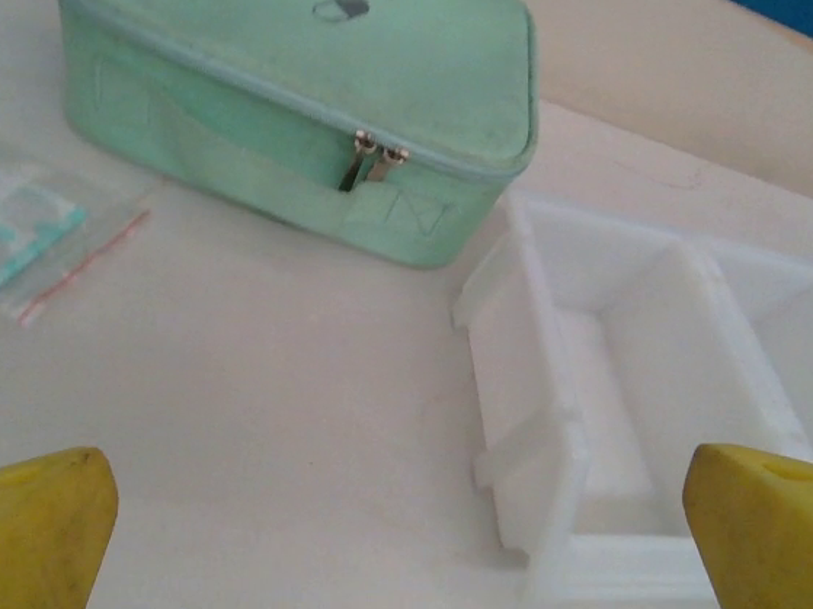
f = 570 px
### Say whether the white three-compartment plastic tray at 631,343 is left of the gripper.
No.

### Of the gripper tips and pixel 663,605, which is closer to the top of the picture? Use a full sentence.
The gripper tips are nearer the top of the picture than pixel 663,605.

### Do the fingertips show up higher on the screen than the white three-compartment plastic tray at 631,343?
No.

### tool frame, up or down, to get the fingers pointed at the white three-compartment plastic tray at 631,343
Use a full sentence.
In the end effector's frame, pointing straight at the white three-compartment plastic tray at 631,343 requires the gripper to move down.

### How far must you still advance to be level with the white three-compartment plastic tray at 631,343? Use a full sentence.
Measured along the approach axis, the fingertips are short of the white three-compartment plastic tray at 631,343 by 217 millimeters.

